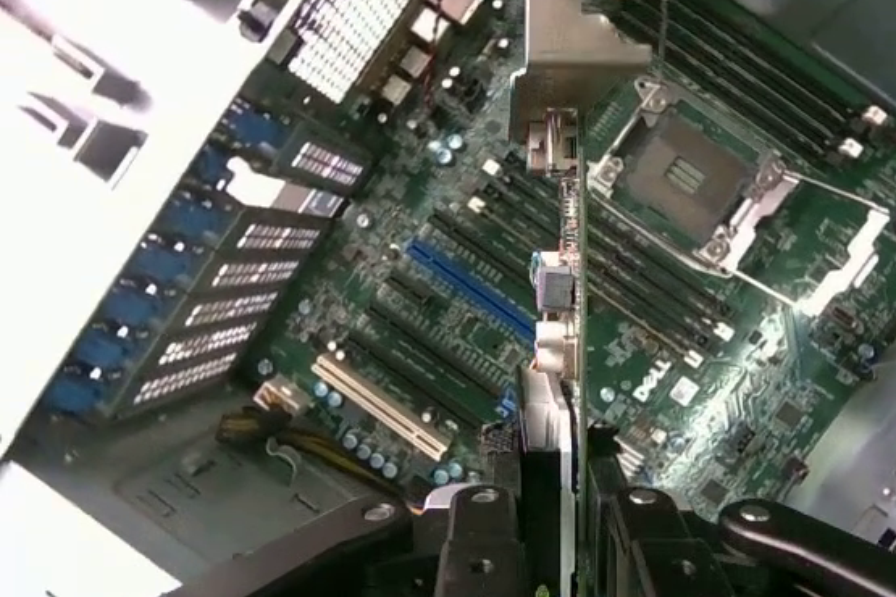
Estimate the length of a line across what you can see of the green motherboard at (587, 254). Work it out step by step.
True span ≈ 30.0 cm
Opposite edges: (367, 122), (842, 407)
Apparent span = √((842 − 367)² + (407 − 122)²) = 554 px
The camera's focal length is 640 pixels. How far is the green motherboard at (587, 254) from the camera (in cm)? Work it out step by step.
Depth = focal length × true span / apparent span = 640 × 30.0 / 554 = 34.7 cm
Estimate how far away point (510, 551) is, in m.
0.09
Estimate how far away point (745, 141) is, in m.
0.34
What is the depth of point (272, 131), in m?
0.24
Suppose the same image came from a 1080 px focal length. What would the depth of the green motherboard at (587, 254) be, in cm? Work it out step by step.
Depth = focal length × true span / apparent span = 1080 × 30.0 / 554 = 58.5 cm
